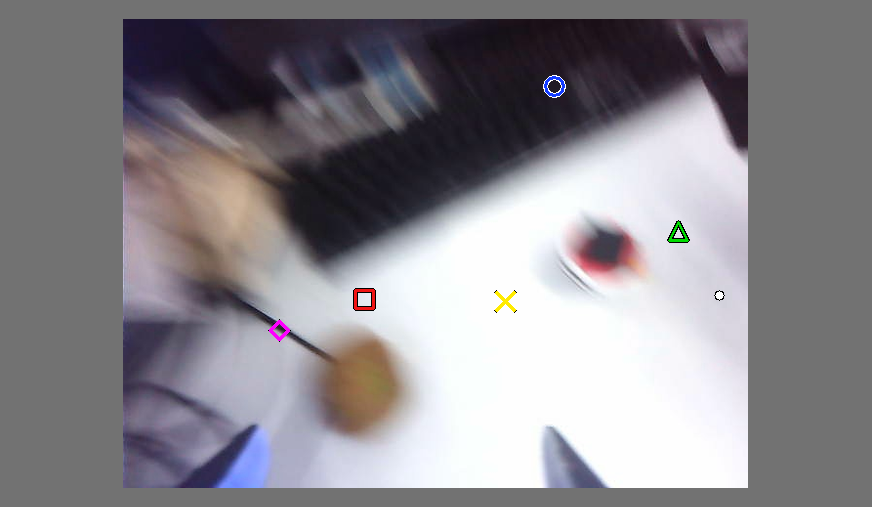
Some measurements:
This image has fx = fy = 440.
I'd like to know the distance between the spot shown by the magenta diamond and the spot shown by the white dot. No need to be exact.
358 mm
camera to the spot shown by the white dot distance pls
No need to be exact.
362 mm
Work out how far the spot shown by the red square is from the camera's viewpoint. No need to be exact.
375 mm
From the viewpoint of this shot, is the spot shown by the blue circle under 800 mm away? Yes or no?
yes
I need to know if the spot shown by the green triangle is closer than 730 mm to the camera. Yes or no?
yes
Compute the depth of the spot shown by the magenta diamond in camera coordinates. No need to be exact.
362 mm
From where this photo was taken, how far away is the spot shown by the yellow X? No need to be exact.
368 mm
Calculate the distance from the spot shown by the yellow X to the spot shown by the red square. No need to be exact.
118 mm
